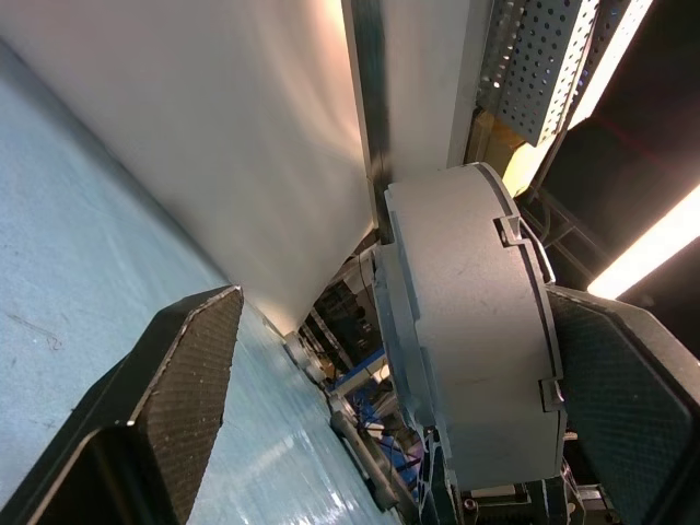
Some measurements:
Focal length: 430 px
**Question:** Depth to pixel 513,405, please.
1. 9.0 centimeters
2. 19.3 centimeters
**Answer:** 1

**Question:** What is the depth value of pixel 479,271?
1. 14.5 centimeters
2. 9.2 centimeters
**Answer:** 2

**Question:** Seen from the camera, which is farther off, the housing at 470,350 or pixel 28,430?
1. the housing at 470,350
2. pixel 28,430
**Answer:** 2

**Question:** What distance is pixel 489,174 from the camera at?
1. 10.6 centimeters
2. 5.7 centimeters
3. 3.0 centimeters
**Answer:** 1

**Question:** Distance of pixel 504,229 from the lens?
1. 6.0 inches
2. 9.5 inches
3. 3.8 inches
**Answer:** 3

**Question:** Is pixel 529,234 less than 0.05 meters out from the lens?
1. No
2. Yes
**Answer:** 1

